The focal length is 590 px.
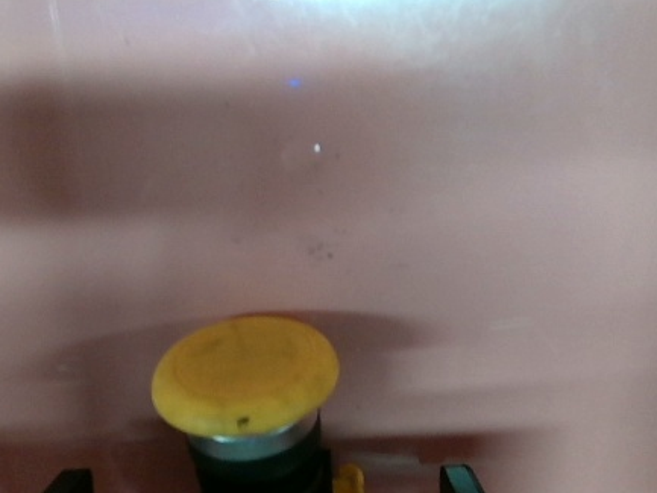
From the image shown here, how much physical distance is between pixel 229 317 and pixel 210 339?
0.011 m

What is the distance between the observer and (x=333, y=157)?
12.6cm

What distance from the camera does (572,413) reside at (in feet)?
0.483

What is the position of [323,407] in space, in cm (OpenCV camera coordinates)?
(-0.1, 4.1, 14.7)

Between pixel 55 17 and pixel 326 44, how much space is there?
0.055m

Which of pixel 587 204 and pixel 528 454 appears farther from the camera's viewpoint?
pixel 528 454

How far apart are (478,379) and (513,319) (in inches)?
0.70

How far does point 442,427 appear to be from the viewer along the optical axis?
148 millimetres

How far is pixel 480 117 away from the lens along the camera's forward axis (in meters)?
0.124

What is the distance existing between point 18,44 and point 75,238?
4.2cm

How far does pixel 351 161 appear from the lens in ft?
0.416

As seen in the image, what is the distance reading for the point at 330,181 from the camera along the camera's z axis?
128 mm

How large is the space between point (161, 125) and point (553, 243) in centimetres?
9.0

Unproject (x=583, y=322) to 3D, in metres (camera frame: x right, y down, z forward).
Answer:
(0.060, 0.018, 0.139)

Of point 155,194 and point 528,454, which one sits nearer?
point 155,194

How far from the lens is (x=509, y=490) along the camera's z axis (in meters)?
0.155

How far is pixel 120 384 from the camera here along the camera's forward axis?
0.144 meters

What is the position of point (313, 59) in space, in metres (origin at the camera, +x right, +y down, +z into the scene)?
(-0.003, -0.038, 0.120)

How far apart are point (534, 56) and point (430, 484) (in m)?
0.108

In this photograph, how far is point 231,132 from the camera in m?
0.125
